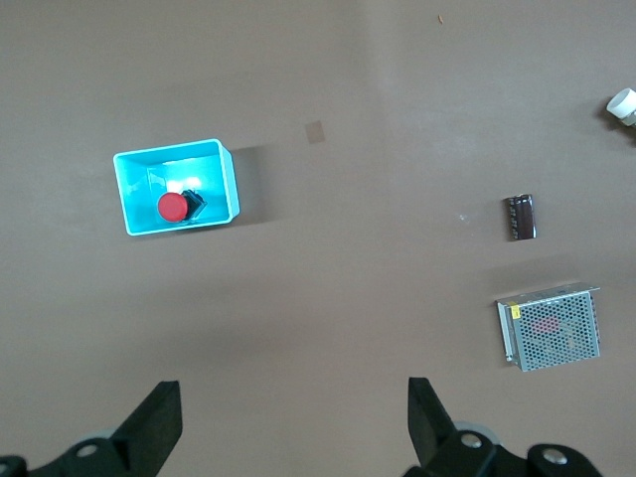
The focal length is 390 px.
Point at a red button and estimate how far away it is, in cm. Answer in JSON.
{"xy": [173, 204], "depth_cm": 49.4}
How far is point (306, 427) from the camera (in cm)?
60.2
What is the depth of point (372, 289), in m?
0.573
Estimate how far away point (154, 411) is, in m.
0.125
